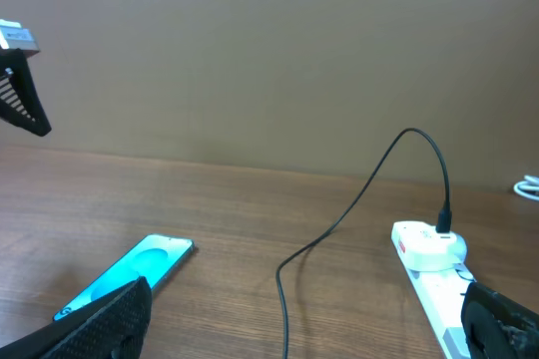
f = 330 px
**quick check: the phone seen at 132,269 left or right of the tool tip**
My answer: left.

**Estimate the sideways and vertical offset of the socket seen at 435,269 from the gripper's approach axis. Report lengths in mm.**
The in-plane displacement from the gripper axis to the socket seen at 435,269 amounts to 138 millimetres to the right and 164 millimetres down.

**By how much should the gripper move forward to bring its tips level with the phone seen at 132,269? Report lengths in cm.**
Close to 21.3 centimetres.

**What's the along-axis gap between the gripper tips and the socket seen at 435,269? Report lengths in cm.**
About 20.6 centimetres along the axis.

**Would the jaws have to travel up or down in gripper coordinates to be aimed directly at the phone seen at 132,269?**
In the end effector's frame, the vertical direction toward the phone seen at 132,269 is down.

